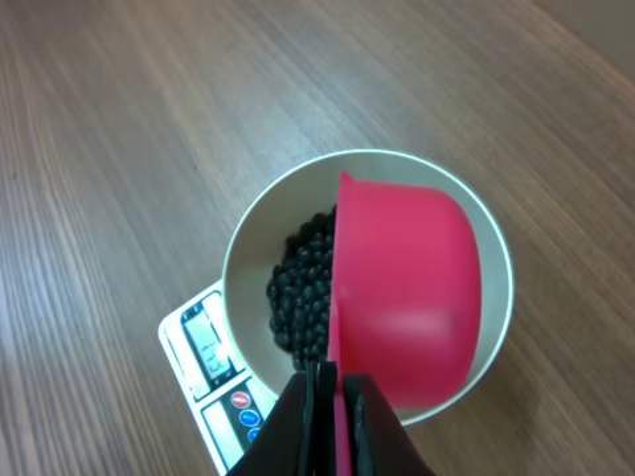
From the viewpoint of this photo, pixel 85,421 is 0.347 m away.
In camera coordinates, the bowl at 257,238 has a depth of 0.287 m.
From the lens, pixel 97,396 is about 0.353 m away.
From where the picture was taken, pixel 195,146 is about 0.429 m away.
The image puts pixel 355,56 at a depth of 0.441 m.
In the real scene, pixel 355,56 and pixel 97,396 are separated by 0.394 m, point to point.
Pixel 25,40 lies at a distance from the bowl at 257,238 of about 0.462 m.
